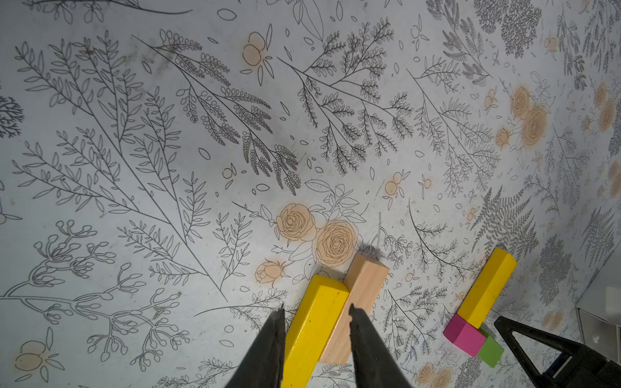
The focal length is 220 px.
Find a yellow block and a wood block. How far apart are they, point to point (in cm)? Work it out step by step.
Yellow block: at (312, 324), depth ≈ 17.1 cm
Wood block: at (364, 282), depth ≈ 18.1 cm
Gap across the image ≈ 5.1 cm
Depth gap = 18.1 - 17.1 = 1.0 cm
Total distance = √(gap across the image² + depth gap²) = √(5.1² + 1.0²) = 5.2 cm
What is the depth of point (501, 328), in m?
0.286
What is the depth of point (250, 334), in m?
0.168
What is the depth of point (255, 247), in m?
0.155
